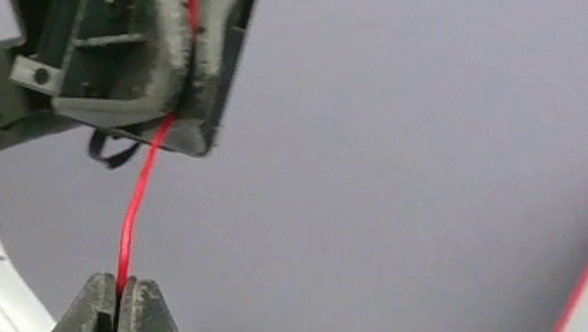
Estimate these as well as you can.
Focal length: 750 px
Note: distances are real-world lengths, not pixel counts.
Between pixel [124, 329] and pixel [177, 169], the distance is 64.2 centimetres.
Between pixel [418, 171] and pixel [147, 217], the distance is 27.3 centimetres.
Between pixel [196, 221] and pixel [164, 243], the distance is 4.5 centimetres.
